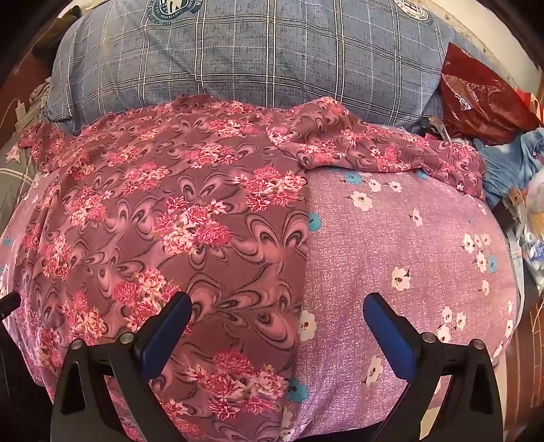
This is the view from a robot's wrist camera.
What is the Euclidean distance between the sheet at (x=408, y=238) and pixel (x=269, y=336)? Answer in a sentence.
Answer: Between the sheet at (x=408, y=238) and pixel (x=269, y=336), the distance is 16.6 centimetres.
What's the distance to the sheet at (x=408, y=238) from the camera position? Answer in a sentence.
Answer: The picture puts the sheet at (x=408, y=238) at a depth of 18.6 centimetres.
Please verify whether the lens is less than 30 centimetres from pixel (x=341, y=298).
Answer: yes
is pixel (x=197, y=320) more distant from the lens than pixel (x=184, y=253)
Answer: no
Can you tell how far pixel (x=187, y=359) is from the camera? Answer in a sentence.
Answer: The camera sees pixel (x=187, y=359) at a depth of 11.0 centimetres.
